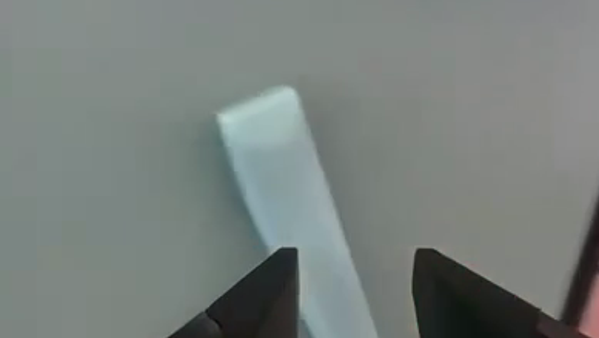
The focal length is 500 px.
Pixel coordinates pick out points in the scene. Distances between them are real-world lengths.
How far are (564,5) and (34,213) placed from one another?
151mm

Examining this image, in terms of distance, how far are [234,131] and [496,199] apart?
8.5 cm

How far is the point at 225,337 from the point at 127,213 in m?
0.058

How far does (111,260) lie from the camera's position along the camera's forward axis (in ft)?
0.378

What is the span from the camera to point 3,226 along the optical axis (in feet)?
0.348

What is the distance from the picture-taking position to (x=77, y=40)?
0.341 feet

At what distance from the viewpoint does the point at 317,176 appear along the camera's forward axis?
5.00 inches

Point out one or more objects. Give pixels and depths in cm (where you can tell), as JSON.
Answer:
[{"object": "pale handle", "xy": [299, 232], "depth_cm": 12.8}, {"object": "mint-green spoon", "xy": [304, 263]}]

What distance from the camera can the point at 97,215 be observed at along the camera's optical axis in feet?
0.368

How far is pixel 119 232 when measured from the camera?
115 mm

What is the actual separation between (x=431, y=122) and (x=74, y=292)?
100 millimetres

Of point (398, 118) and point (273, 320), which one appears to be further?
point (398, 118)

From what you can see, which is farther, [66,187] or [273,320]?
[66,187]

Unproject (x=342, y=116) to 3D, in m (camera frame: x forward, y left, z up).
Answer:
(0.127, -0.011, 0.013)

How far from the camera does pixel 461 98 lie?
0.139m

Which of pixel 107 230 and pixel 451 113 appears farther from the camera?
pixel 451 113

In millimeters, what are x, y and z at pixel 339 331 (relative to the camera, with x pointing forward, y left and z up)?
(140, -11, -46)

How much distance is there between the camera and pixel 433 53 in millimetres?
133
